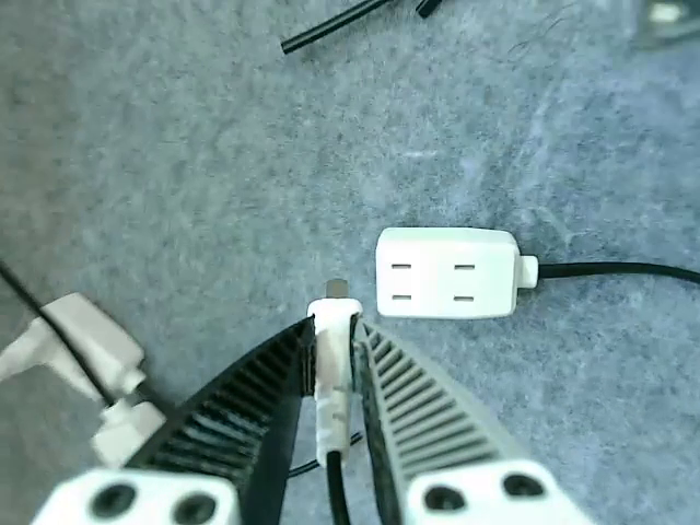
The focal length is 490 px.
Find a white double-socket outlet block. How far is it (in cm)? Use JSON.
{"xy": [446, 273], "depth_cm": 17.4}
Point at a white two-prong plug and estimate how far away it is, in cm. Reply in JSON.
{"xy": [331, 374], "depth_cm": 13.2}
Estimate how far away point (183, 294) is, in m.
0.238
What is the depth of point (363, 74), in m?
0.189
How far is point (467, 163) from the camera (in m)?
0.185
